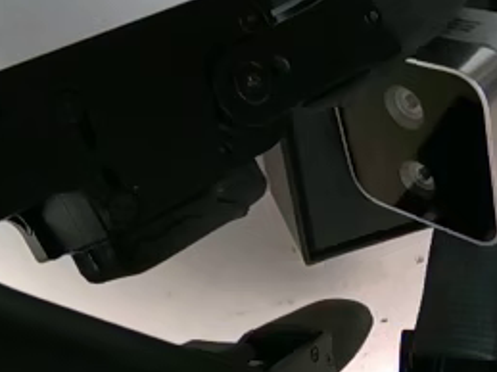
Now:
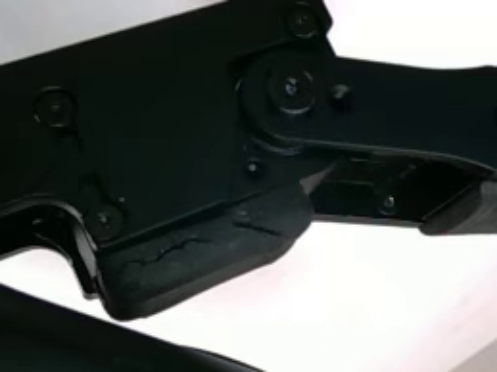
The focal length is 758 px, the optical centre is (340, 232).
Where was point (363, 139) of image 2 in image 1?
moved
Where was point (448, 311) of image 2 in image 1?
out of view
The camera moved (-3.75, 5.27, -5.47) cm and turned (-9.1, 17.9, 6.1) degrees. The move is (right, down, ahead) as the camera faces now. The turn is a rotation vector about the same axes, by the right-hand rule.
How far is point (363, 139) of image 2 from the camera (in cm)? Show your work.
Match in image 1: it moved, so can't triangulate
Depth ~ 9.0 cm
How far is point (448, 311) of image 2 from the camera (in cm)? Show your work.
Match in image 1: out of view, so can't triangulate
Depth ~ 58.5 cm
